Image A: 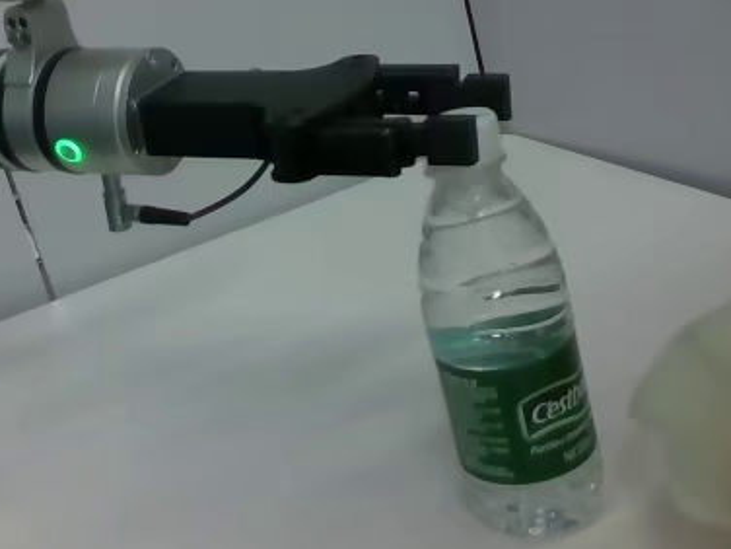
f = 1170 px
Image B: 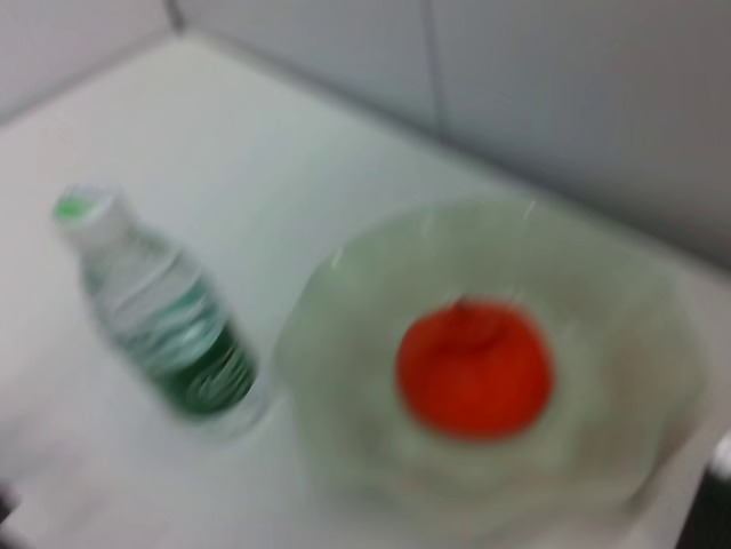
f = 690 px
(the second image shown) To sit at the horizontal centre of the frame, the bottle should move right.
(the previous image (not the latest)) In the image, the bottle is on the right.
